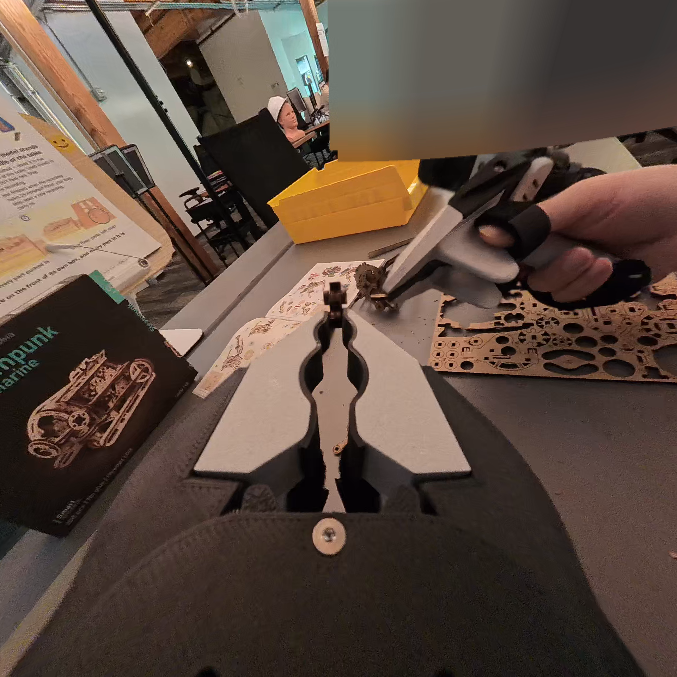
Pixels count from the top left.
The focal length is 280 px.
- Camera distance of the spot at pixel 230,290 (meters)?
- 0.595 m from the camera.
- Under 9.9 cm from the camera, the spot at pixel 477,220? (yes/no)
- No.
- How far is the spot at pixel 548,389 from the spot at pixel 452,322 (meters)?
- Close to 0.101 m.
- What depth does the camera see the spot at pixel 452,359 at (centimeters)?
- Somewhere near 25.2 cm.
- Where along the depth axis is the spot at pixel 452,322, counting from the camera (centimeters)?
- About 28.3 cm.
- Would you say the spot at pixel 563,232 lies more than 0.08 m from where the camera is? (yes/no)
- Yes.
